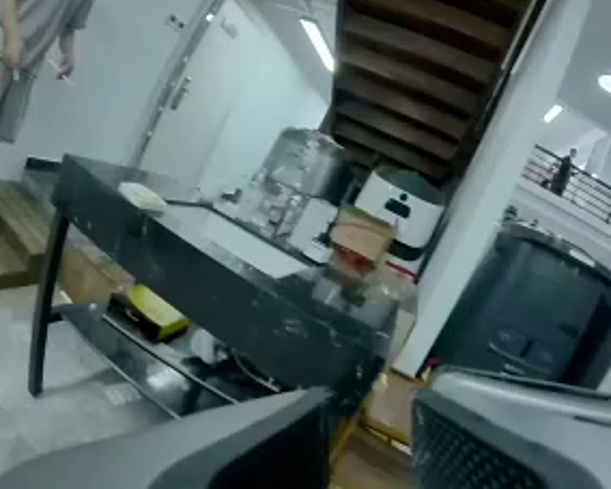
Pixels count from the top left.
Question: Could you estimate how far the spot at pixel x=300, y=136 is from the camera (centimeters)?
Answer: Close to 216.2 centimeters.

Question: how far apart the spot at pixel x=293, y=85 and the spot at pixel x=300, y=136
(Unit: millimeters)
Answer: About 2798 millimeters apart.

